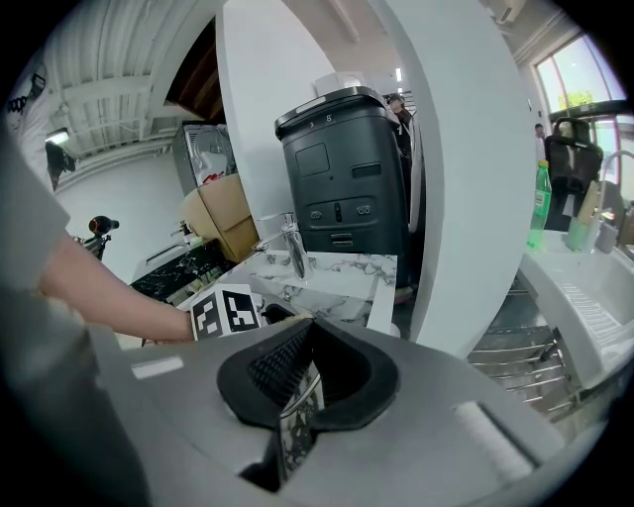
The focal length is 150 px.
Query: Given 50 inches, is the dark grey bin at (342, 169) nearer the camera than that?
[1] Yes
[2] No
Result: [1] Yes
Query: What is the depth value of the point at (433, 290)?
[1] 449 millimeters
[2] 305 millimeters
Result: [2] 305 millimeters
